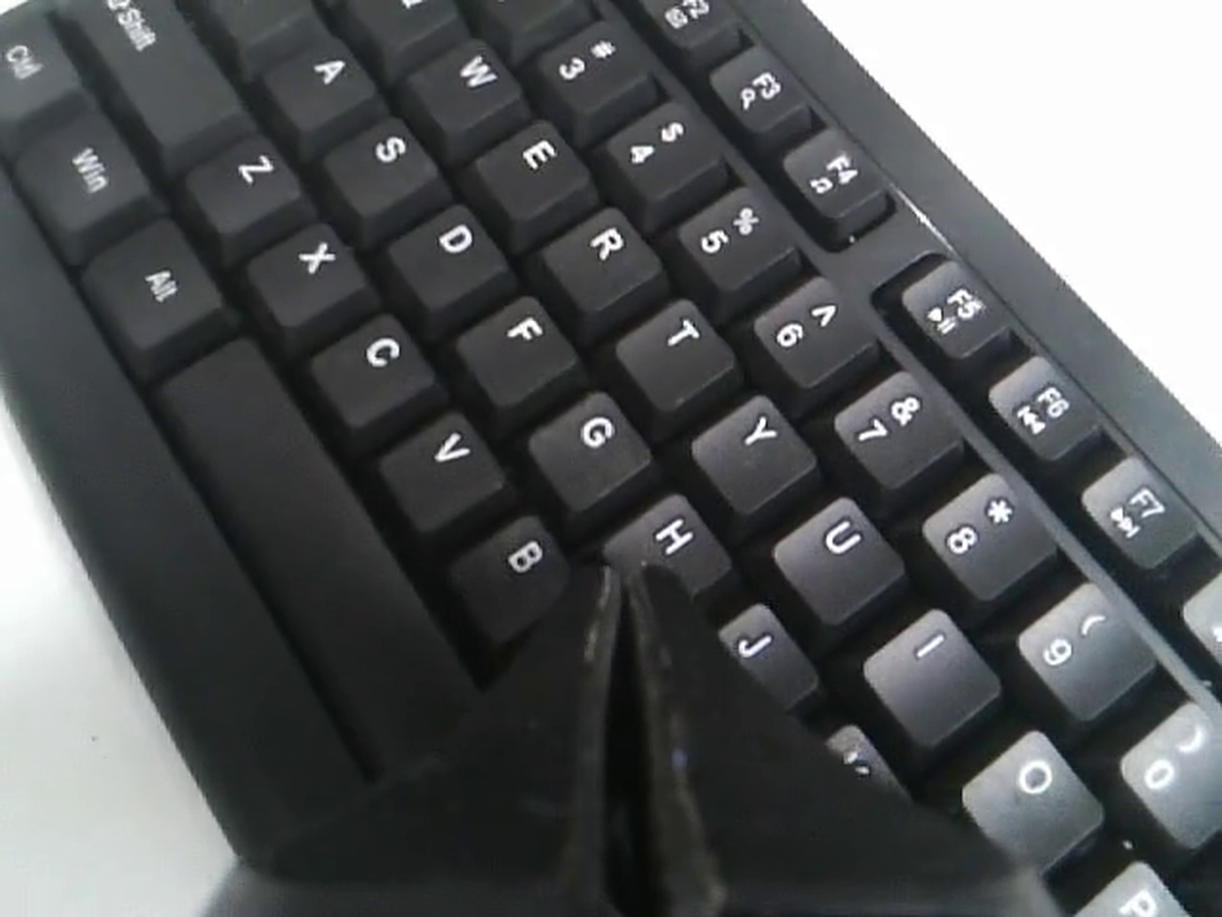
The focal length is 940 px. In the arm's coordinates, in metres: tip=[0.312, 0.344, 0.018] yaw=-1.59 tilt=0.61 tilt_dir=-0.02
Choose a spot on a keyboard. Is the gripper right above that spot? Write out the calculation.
Keyboard: pixel (413, 306)
Spot straight below the gripper: (620, 684)
Error right in the picture ≈ -0.031 m
Error up in the picture ≈ 0.054 m
Picture right, in the arm's axes = (cos(yaw), sin(yaw)) = (cos(-1.59), sin(-1.59)) = (-0.019, -1.000)
Picture up, in the arm's axes = (-sin(yaw), cos(yaw)) = (1.000, -0.019)
Move = error right × picture right + error up × picture up = -0.031 × (-0.019, -1.000) + 0.054 × (1.000, -0.019) = (0.055, 0.030) m
New position = tip + move = (0.312, 0.344) + (0.055, 0.030) = (0.367, 0.374) m
Distance to move = √(0.055² + 0.030²) = 0.063 m
Lined up (within 0.02 m)? 0.063 ≥ 0.02, so no
